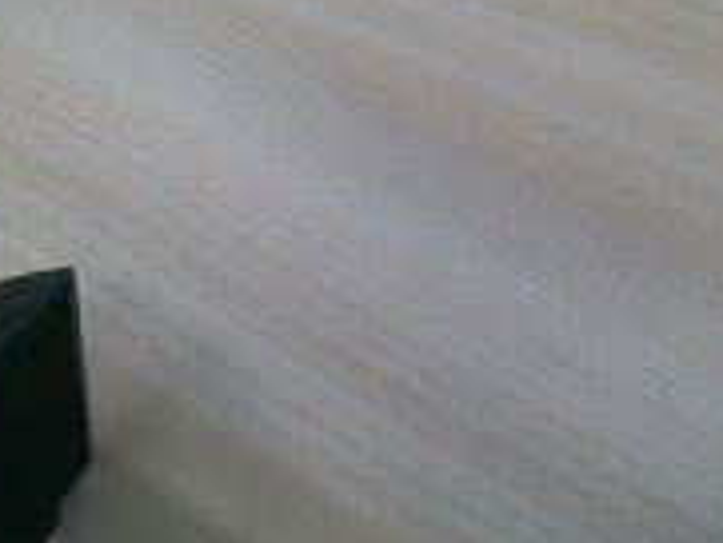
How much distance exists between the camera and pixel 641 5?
0.127 m

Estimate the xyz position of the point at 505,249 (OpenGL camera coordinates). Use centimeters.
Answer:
(1.9, 0.3, -11.1)

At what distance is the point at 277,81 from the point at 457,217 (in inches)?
1.31

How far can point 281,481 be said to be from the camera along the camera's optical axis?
0.330 ft

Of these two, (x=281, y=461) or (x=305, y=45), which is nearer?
(x=281, y=461)

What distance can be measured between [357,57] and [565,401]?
0.188 feet

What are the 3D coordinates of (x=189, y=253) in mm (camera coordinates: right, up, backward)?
(-22, 2, -113)

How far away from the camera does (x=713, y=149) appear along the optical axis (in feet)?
0.380

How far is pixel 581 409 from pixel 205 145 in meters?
0.061

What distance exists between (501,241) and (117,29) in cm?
6.5

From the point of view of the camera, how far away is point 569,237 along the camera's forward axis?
0.366ft

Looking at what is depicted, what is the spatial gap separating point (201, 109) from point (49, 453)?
58 mm

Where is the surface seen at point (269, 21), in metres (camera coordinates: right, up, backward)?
(-0.014, 0.037, -0.129)

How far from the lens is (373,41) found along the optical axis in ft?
0.414

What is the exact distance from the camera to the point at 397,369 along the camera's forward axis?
10.5cm

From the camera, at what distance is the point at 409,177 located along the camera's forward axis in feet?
0.382

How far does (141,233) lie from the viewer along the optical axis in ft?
0.377

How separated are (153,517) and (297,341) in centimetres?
2.6

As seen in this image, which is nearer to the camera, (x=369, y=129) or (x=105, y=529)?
(x=105, y=529)

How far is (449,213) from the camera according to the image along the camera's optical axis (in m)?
0.114
